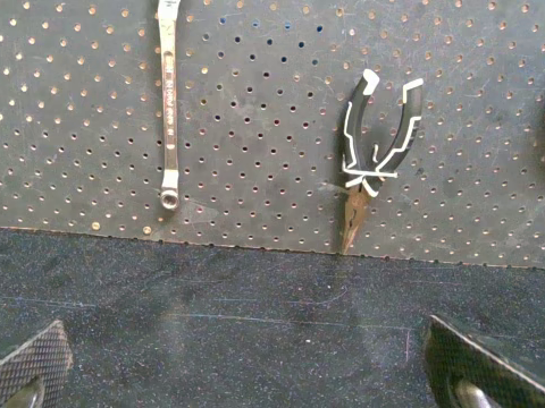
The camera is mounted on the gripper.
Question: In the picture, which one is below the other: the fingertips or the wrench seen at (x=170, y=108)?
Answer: the fingertips

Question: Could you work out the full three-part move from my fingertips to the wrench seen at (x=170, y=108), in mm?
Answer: left: 71, then up: 8, then forward: 241

